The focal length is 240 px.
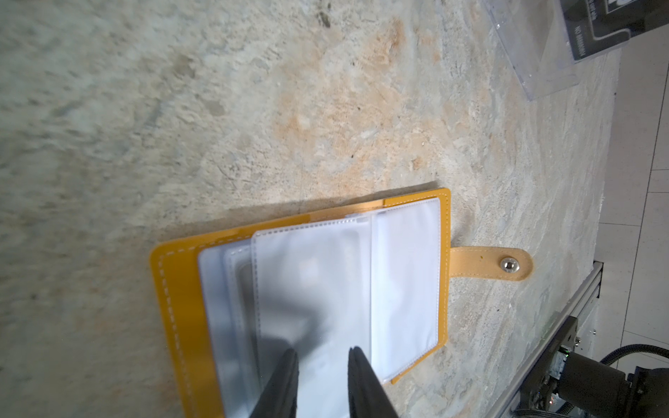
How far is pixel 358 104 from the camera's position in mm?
112

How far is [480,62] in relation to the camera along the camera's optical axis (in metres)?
0.172

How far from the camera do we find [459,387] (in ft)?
0.663

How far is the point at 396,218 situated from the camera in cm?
12.8

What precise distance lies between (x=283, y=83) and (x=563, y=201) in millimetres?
392

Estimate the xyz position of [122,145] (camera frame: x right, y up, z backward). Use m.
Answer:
(-0.059, 0.017, -0.065)

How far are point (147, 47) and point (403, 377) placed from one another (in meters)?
0.194

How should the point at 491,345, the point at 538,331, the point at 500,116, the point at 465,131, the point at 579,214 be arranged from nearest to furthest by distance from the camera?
the point at 465,131 → the point at 500,116 → the point at 491,345 → the point at 538,331 → the point at 579,214

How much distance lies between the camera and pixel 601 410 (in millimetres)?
290

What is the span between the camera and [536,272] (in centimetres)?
28.9

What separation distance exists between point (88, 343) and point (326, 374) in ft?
0.296

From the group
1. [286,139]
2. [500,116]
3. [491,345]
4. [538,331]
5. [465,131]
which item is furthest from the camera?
[538,331]

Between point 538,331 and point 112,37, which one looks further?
point 538,331

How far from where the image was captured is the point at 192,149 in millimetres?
75

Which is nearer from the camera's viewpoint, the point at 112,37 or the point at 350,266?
the point at 112,37

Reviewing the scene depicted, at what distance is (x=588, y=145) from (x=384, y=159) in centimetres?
42.1

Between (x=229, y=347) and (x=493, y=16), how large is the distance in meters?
0.243

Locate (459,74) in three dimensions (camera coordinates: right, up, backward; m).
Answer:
(0.078, 0.079, -0.158)

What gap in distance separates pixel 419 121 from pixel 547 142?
0.716ft

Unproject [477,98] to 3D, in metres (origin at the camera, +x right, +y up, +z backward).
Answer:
(0.099, 0.071, -0.174)

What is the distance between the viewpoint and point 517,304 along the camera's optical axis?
26.3 centimetres

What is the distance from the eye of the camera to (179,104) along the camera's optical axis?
72mm

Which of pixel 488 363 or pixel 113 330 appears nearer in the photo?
pixel 113 330
